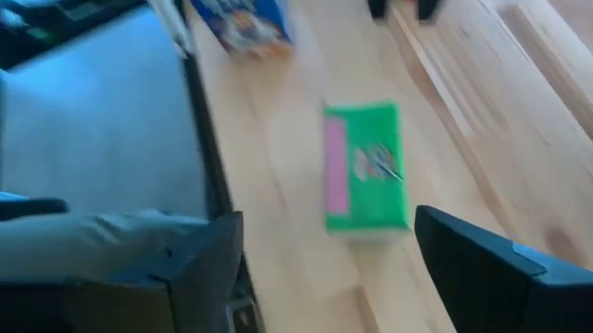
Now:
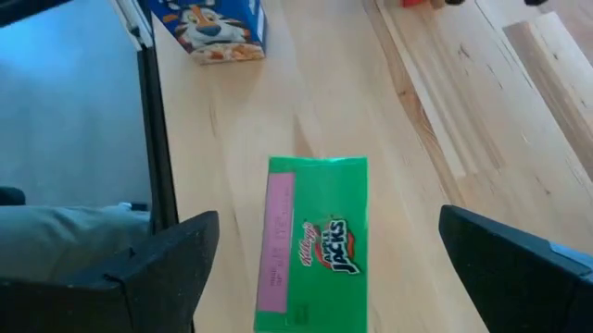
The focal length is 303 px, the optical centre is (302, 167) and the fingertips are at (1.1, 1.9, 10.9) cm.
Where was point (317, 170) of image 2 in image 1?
[362, 113]
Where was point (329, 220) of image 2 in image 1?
[375, 147]
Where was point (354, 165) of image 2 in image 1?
[388, 108]
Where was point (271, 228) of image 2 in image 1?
[333, 158]
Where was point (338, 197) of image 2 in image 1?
[379, 131]
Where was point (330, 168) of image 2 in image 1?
[371, 112]
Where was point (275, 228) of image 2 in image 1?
[336, 157]
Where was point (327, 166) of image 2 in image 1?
[369, 110]
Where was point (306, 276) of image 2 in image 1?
[362, 187]
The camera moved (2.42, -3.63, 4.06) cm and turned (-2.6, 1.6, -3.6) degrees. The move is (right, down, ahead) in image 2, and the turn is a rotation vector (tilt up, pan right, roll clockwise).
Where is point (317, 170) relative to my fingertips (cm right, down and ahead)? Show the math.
Same point in image 1: (362, 113)
Lens distortion: small
Without the rotation = (362, 113) rotated by (2.6, -1.6, 3.6) degrees = (357, 103)
Parallax in y = 103 - 170 = -67 px
Pixels from centre = 103 - 167 = -64 px
Depth = (focal length * move down - pixels from centre * move ahead) / parallax = (303 * (-3.63) - (-64) * 4.06) / (-67) = (-1099.89 - (-259.84)) / (-67) = -840.05 / (-67) = 12.5 cm
Right of the camera = (x - centre x) * depth / focal length = (317 - 302) * 12.5 / 303 = 0.6 cm
Down from the camera = (y - centre y) * depth / focal length = (170 - 167) * 12.5 / 303 = 0.1 cm
Offset = (right, down, depth) - fingertips = (0.6, 0.1, 12.5) - (1.1, 1.9, 10.9) = (-0.5, -1.8, 1.6) cm
Between the fingers? no
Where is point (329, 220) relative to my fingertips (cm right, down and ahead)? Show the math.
Same point in image 1: (375, 147)
Lens distortion: small
Without the rotation = (375, 147) rotated by (2.6, -1.6, 3.6) degrees = (368, 138)
Parallax in y = 138 - 220 = -82 px
Pixels from centre = 138 - 167 = -29 px
Depth = (focal length * move down - pixels from centre * move ahead) / parallax = (303 * (-3.63) - (-29) * 4.06) / (-82) = (-1099.89 - (-117.74)) / (-82) = -982.15 / (-82) = 12.0 cm
Right of the camera = (x - centre x) * depth / focal length = (329 - 302) * 12.0 / 303 = 1.1 cm
Down from the camera = (y - centre y) * depth / focal length = (220 - 167) * 12.0 / 303 = 2.1 cm
Offset = (right, down, depth) - fingertips = (1.1, 2.1, 12.0) - (1.1, 1.9, 10.9) = (0.0, 0.2, 1.1) cm
Between the fingers? maybe
